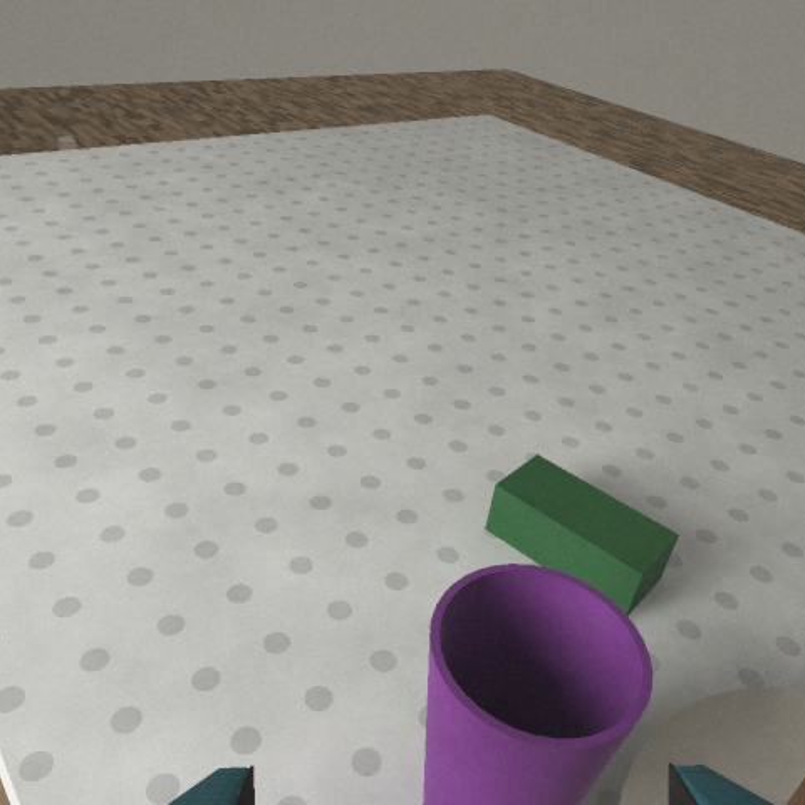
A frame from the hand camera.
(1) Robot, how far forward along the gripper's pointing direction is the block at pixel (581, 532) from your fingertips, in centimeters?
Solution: 22.6 cm.
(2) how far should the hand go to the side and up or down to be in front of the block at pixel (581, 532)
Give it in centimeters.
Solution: Right 7.5 cm / up 0.1 cm.
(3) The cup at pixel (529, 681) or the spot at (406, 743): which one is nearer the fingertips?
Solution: The cup at pixel (529, 681).
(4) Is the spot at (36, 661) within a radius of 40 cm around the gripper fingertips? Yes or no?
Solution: Yes.
